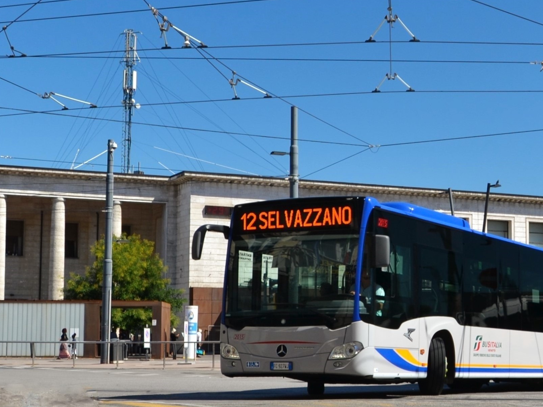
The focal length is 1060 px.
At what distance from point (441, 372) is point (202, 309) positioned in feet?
173

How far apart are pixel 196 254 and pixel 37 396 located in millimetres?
3345

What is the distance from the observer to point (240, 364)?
16705 millimetres

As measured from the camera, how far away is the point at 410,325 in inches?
678

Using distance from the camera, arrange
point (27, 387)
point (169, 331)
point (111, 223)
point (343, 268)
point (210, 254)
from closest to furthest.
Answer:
point (343, 268)
point (27, 387)
point (111, 223)
point (169, 331)
point (210, 254)

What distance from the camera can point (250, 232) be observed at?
17246 millimetres

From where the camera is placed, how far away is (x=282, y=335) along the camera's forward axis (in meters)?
16.3

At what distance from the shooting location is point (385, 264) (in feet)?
52.5

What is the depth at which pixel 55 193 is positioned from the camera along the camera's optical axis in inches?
2884

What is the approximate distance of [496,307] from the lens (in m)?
20.1

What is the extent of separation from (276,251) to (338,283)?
119cm

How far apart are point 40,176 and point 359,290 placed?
194 ft

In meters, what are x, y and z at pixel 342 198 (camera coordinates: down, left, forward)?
(-0.07, -1.12, 16.72)

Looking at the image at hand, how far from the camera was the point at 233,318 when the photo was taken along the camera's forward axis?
667 inches

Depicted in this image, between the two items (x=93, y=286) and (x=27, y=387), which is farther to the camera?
(x=93, y=286)

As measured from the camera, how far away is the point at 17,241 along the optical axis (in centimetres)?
7790

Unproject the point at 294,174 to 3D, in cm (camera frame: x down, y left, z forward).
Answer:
(-90, -72, 3313)

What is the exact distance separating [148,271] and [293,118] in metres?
34.8

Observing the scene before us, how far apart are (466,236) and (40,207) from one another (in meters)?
60.5

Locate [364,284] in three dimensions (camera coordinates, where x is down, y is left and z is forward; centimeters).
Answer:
(123, -142, 1620)

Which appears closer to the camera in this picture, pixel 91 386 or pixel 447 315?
pixel 447 315

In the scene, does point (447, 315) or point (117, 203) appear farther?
point (117, 203)

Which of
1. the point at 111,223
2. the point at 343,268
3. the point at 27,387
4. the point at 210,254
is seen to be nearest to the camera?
the point at 343,268
